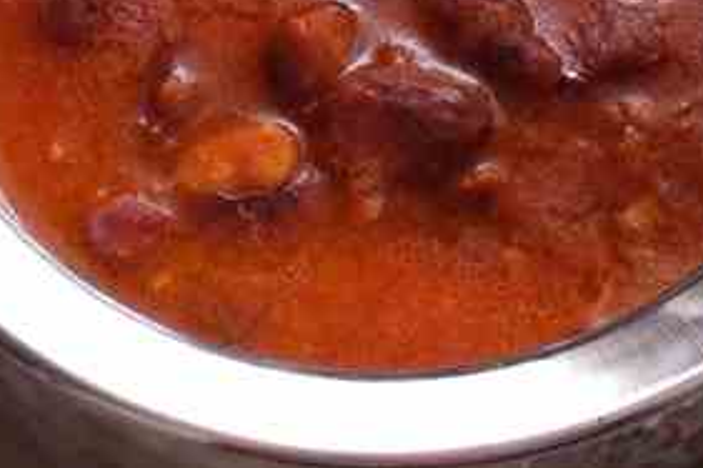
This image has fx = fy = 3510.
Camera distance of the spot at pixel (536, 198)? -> The depth is 36.6 cm.
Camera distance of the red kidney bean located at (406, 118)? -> The depth is 36.3 cm.
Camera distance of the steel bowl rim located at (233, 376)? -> The depth is 35.0 cm.
